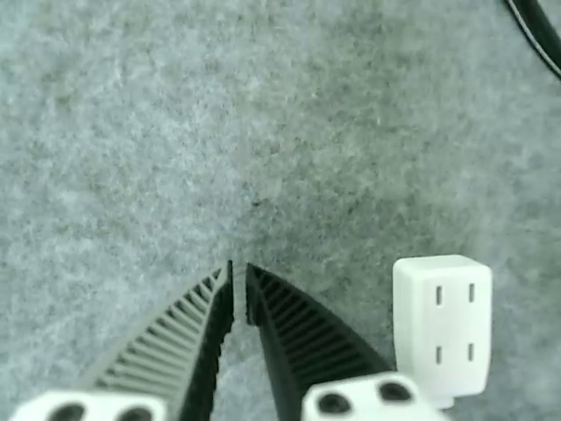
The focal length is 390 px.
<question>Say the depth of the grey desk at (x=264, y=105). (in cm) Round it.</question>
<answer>16 centimeters</answer>
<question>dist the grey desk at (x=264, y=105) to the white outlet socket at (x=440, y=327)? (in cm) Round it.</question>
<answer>11 centimeters</answer>
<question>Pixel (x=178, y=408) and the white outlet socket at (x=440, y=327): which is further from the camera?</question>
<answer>the white outlet socket at (x=440, y=327)</answer>
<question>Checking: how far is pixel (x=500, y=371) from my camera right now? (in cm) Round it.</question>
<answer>16 centimeters</answer>
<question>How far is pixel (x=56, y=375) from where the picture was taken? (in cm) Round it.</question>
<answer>15 centimeters</answer>
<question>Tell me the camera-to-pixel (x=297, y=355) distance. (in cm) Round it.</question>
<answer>8 centimeters</answer>
